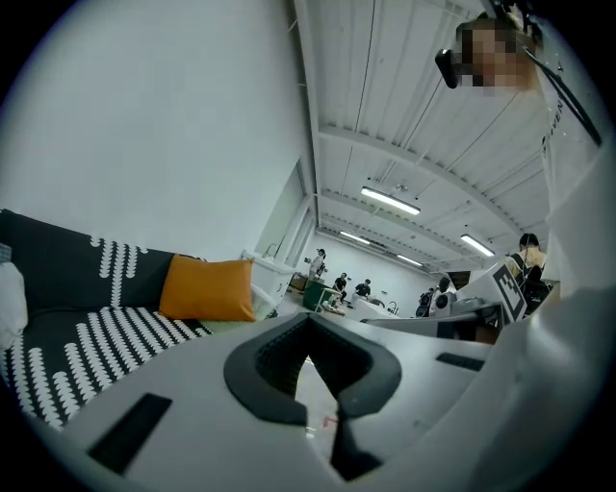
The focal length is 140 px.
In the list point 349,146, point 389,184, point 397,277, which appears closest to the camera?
point 349,146

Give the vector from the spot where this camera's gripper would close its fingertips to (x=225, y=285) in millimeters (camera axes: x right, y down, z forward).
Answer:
(-410, 160, 540)

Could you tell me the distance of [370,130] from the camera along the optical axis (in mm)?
1549

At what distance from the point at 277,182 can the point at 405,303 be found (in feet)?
17.84

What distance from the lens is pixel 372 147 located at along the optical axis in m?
1.60

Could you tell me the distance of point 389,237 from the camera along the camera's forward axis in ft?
14.02

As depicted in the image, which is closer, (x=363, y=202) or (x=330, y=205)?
(x=363, y=202)

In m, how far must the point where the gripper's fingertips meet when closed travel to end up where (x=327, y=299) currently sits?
2.41

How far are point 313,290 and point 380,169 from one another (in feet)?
9.02

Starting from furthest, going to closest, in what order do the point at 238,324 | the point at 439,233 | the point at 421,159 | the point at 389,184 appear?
the point at 439,233
the point at 389,184
the point at 421,159
the point at 238,324

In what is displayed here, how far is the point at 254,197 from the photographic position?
54.96 inches

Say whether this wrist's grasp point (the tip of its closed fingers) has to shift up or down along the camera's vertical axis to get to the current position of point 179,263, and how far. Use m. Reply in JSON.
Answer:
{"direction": "down", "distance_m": 0.062}

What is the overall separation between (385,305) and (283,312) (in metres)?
3.73

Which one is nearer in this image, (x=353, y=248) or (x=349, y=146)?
(x=349, y=146)

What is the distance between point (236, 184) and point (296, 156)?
1.22 m

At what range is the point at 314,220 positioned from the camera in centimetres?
433.1

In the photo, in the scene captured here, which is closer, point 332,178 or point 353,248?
point 332,178

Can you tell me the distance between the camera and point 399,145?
5.078ft

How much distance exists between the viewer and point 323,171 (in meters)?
2.88

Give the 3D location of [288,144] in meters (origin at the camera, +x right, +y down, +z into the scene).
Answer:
(-0.226, -1.205, 1.563)

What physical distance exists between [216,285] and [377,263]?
4.85 m

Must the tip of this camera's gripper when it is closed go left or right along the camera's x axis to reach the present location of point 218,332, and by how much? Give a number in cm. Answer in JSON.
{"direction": "left", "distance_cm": 46.2}

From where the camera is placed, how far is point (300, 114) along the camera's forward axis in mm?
1483

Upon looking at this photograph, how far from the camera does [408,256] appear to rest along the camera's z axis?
4186 millimetres

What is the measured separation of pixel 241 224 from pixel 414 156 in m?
2.33

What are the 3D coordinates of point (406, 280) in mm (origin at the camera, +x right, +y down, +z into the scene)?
(3468, 1294, 4376)

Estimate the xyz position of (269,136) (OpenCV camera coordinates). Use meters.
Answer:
(-0.355, -1.029, 1.195)
